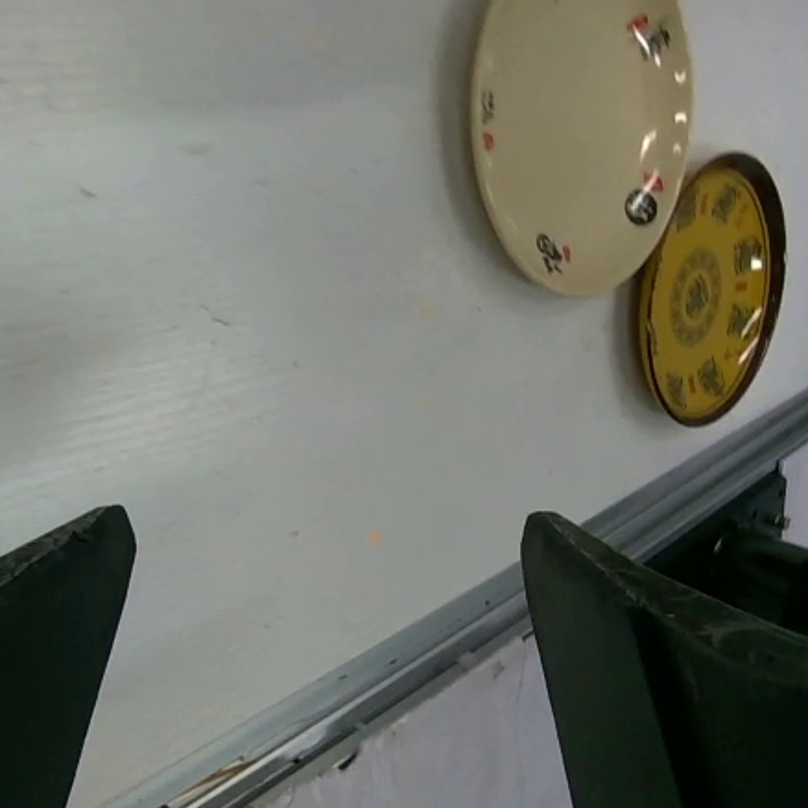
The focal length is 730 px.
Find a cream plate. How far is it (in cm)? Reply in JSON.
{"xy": [582, 76], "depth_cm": 31.7}
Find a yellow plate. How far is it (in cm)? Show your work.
Location: (714, 279)
Edge pixels: (686, 425), (736, 154)
Span in the image = √((736 − 686)² + (425 − 154)²) = 276 px
Real span ≈ 15.1 cm
Depth = focal length × real span / span in the image = 730 × 15.1 / 276 = 39.9 cm
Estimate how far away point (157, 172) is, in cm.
21.7
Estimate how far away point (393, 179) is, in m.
0.271
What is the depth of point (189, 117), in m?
0.219
